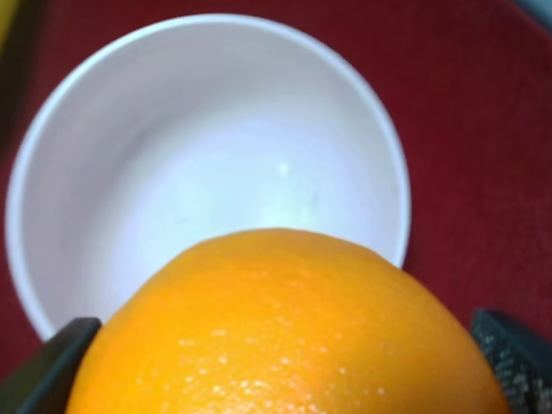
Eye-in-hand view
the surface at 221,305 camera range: 3.2 in.
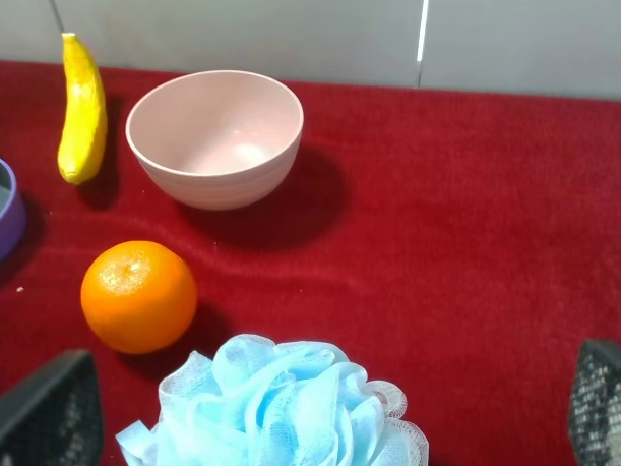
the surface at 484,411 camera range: 16.2 in.
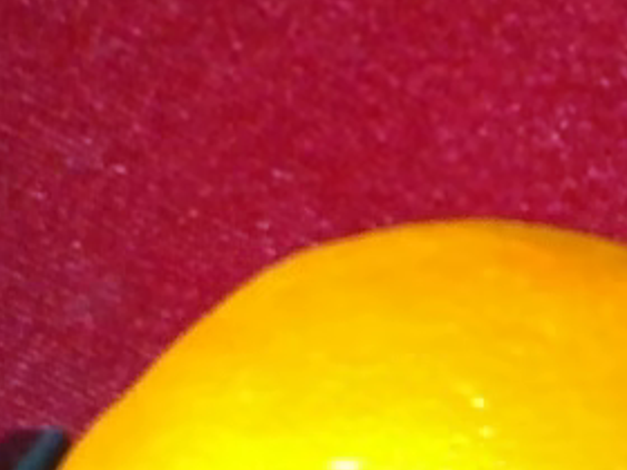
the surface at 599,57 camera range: 5.2 in.
